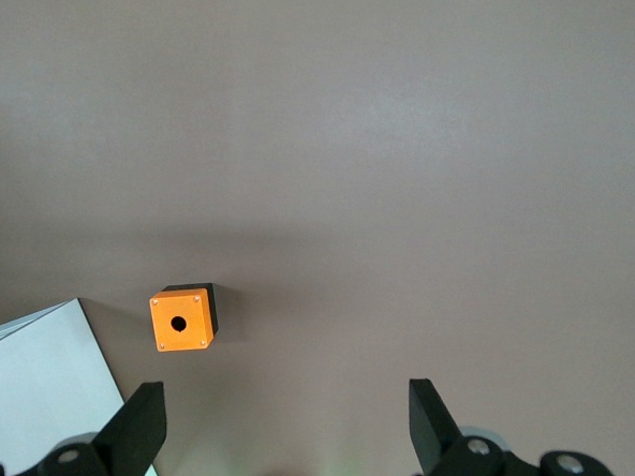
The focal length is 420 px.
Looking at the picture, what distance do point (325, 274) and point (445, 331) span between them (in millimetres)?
203

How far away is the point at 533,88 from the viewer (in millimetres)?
564

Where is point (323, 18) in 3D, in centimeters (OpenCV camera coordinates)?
(0.8, -29.5, 55.4)

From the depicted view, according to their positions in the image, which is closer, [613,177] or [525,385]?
[613,177]

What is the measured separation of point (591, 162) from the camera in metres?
0.581

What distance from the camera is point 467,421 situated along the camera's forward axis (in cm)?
65.7

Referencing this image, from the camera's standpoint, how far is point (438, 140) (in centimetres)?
58.0

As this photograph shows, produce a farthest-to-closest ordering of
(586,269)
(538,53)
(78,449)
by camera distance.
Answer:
(586,269) > (538,53) > (78,449)

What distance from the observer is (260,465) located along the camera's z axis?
0.679m

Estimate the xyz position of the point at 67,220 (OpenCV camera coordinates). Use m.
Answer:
(-0.373, -0.026, 0.610)

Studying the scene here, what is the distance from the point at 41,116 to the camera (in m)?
0.584

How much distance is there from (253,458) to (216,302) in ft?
0.892

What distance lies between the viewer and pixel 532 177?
0.586 m

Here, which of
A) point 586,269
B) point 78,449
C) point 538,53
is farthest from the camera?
point 586,269

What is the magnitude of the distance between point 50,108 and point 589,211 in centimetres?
78.4

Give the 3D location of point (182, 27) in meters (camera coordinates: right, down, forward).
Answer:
(-0.184, -0.288, 0.559)

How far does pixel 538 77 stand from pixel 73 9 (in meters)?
0.643

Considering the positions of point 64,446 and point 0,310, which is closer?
point 64,446

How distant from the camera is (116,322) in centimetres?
63.7

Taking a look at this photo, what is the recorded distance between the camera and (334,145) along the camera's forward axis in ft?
1.915

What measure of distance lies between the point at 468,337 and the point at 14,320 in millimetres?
701

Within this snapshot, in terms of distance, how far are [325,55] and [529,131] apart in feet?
0.989

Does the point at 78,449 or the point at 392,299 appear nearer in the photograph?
the point at 78,449
